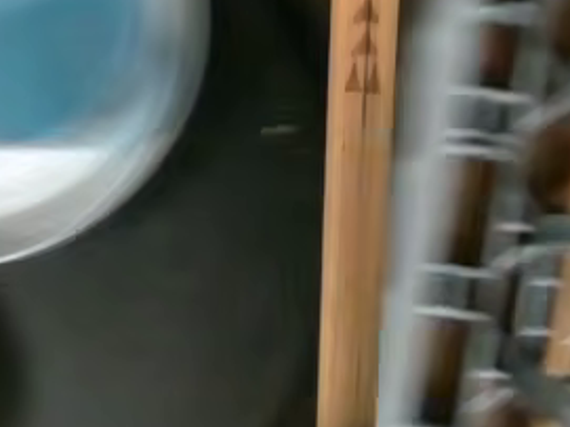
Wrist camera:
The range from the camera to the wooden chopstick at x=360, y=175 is 7.7 centimeters.
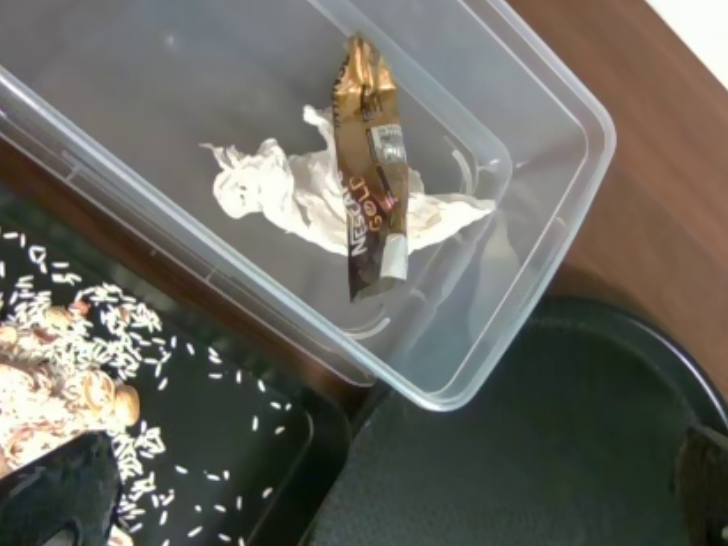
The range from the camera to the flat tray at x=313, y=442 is 32.9 centimeters.
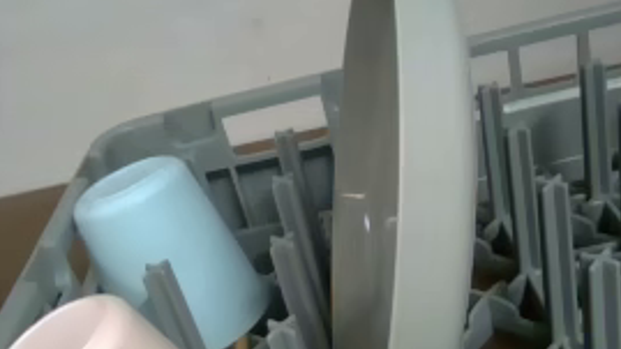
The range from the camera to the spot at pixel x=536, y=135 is 44.3 centimeters.
